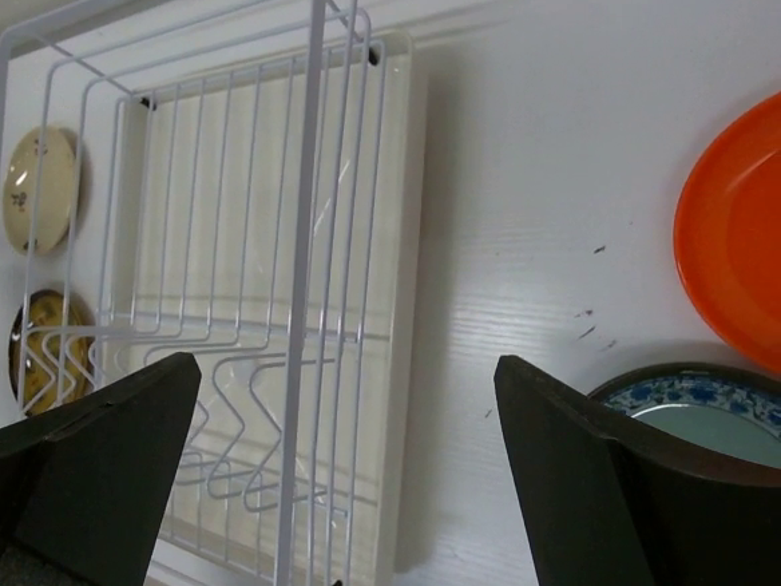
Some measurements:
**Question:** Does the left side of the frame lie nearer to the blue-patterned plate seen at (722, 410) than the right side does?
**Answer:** no

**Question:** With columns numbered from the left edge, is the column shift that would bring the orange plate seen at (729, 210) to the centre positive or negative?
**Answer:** negative

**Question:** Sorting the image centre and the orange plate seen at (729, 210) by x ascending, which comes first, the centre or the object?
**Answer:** the centre

